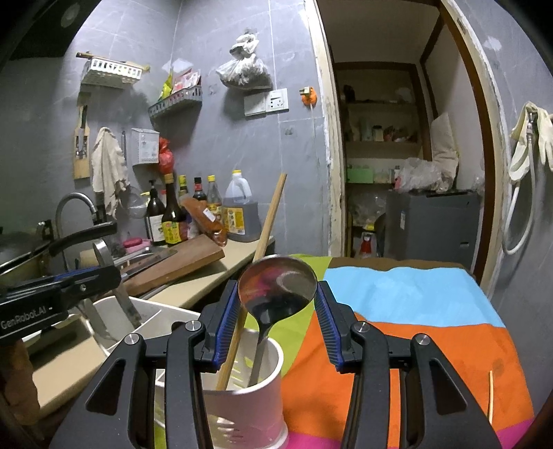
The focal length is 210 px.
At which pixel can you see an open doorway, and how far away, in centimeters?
[397, 138], 156.7 centimeters

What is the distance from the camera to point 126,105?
626 millimetres

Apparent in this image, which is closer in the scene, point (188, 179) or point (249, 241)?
point (249, 241)

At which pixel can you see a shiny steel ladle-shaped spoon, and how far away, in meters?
(277, 290), 0.111 meters

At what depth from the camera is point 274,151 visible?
28.37 inches

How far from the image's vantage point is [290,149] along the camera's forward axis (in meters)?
0.700

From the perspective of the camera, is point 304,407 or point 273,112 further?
point 273,112

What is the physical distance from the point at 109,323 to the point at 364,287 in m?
0.385

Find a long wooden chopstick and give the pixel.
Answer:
[268,227]

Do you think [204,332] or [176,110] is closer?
[204,332]

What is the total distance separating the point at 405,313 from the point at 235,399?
0.992 ft

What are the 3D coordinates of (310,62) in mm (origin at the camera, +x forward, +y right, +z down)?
(584, 131, -611)

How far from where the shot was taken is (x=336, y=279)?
0.395 meters

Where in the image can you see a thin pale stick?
[491,394]

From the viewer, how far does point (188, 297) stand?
0.391m

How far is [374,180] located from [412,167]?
656 millimetres

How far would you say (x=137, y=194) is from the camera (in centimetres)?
76.2

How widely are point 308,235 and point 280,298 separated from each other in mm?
657

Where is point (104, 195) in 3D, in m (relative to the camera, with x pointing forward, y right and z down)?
(0.577, -0.612, -0.126)

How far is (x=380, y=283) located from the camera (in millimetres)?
354

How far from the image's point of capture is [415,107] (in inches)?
54.25
